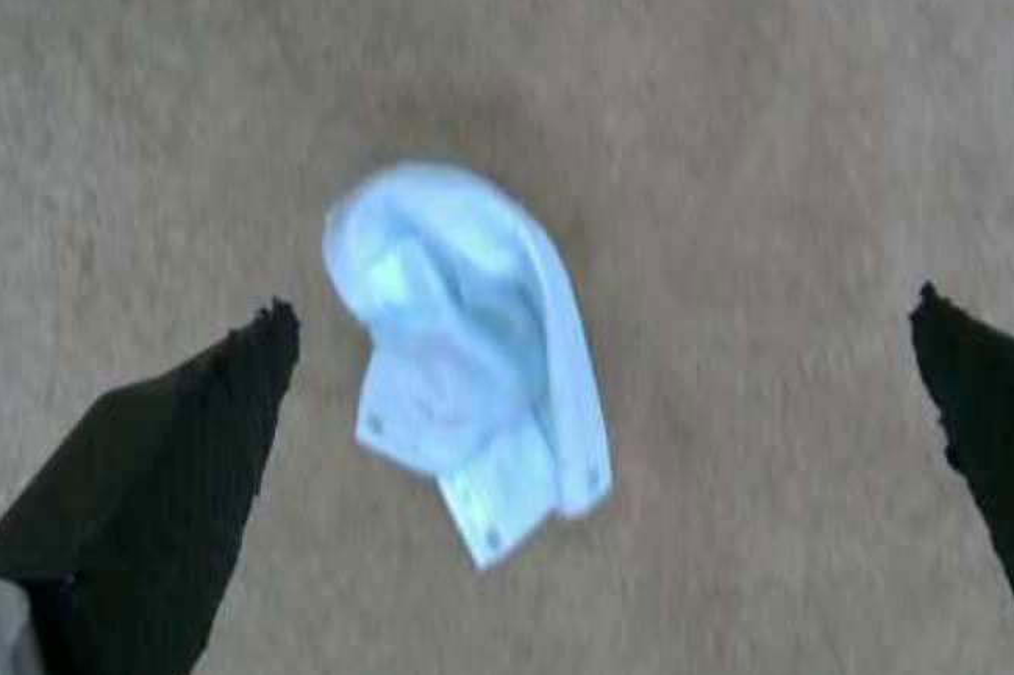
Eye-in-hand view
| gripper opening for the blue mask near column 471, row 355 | 8.6 centimetres |
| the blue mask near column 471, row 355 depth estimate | 27.4 centimetres |
